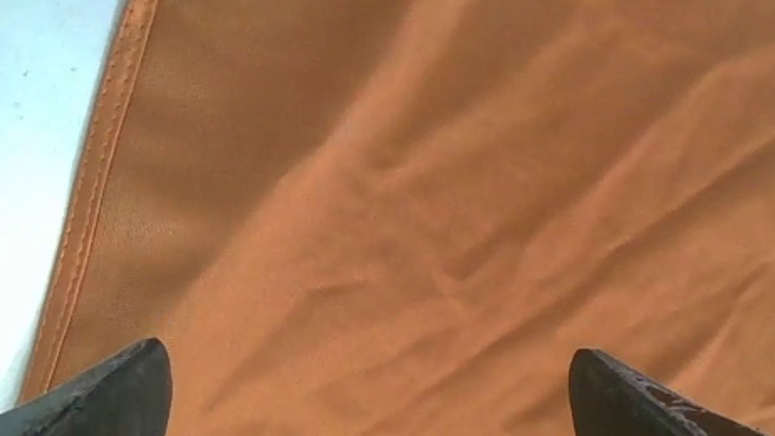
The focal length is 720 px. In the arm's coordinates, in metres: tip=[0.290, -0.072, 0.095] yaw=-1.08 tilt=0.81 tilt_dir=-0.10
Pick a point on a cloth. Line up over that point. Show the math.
Cloth: at (524, 116)
Where the gripper would land: (226, 281)
Offset right in the image ≈ 0.117 m
Offset up in the image ≈ 0.049 m
Image right, in the arm's axes = (cos(yaw), sin(yaw)) = (cos(-1.08), sin(-1.08)) = (0.471, -0.882)
Image up, in the arm's axes = (-sin(yaw), cos(yaw)) = (0.882, 0.471)
Move = offset right · image right + offset up · image up = 0.117 · (0.471, -0.882) + 0.049 · (0.882, 0.471) = (0.098, -0.080) m
Target = tip + move = (0.290, -0.072) + (0.098, -0.080) = (0.388, -0.152) m
Distance to move = √(0.098² + (-0.080)²) = 0.127 m
Lined up before moving (within 0.02 m)? 0.127 ≥ 0.02, so no
